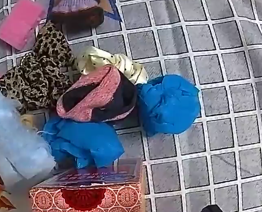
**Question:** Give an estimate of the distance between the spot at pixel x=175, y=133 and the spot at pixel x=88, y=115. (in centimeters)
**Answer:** Estimated: 8.7 cm.

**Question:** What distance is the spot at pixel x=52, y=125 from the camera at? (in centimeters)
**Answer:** Depth: 25.2 cm.

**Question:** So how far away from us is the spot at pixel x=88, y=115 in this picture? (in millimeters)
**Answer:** Its depth is about 240 mm.

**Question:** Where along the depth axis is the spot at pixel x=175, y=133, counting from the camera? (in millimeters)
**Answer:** 244 mm.

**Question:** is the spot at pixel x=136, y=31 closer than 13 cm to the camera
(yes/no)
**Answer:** no

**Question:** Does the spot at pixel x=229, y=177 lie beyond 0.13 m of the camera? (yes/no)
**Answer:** yes

